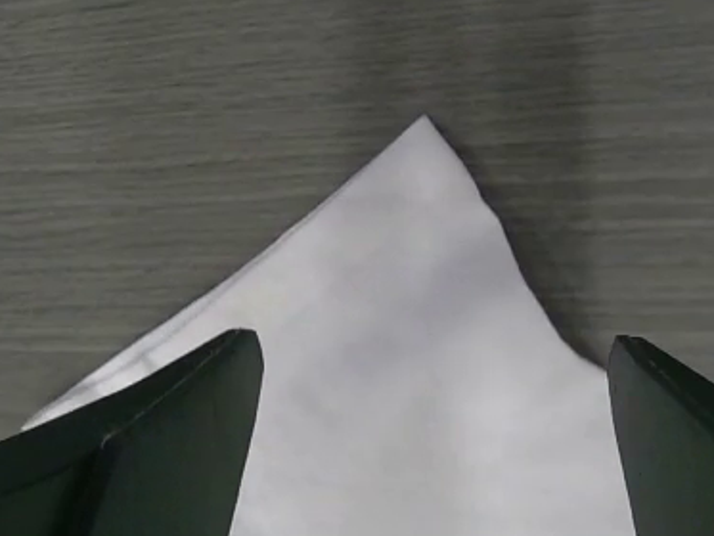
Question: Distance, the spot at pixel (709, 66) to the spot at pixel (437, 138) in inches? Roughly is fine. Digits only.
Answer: 3

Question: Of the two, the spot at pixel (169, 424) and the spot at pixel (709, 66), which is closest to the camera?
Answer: spot at pixel (169, 424)

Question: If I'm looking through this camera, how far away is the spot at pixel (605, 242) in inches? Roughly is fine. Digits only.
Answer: 8

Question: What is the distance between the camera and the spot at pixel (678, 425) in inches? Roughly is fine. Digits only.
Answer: 4

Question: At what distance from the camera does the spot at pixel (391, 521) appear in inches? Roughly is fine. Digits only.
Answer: 10

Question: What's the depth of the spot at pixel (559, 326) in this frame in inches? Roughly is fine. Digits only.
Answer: 9

